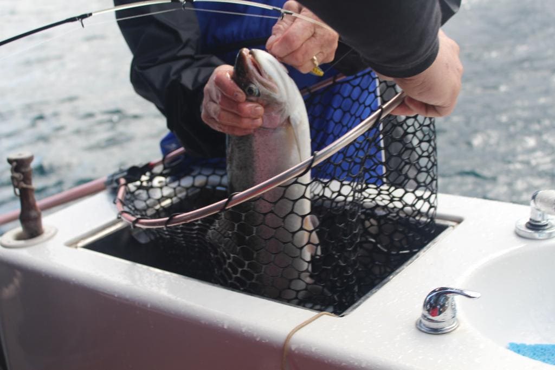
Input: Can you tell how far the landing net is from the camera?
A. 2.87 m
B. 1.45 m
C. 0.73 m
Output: B
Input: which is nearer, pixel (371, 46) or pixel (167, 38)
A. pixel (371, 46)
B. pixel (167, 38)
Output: A
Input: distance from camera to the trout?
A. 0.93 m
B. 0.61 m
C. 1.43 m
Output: C
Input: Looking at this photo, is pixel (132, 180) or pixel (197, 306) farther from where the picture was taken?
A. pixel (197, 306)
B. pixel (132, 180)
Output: B
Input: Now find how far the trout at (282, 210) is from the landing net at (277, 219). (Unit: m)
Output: 0.02 m.
